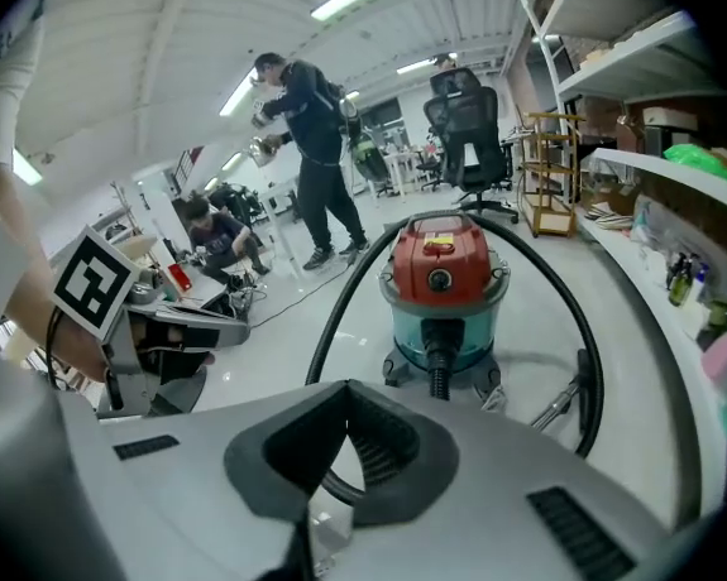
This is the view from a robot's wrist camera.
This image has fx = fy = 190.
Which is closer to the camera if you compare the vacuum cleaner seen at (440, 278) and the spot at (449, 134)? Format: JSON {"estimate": "vacuum cleaner seen at (440, 278)"}
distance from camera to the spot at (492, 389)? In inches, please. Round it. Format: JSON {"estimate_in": 17}
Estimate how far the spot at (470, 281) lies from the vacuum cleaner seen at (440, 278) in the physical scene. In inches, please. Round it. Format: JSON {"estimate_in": 2}
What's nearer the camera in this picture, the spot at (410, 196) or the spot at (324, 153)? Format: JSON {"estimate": "spot at (324, 153)"}
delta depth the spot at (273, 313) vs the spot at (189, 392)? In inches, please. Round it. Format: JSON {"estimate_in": 17}
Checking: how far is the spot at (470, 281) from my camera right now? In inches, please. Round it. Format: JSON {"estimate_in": 13}
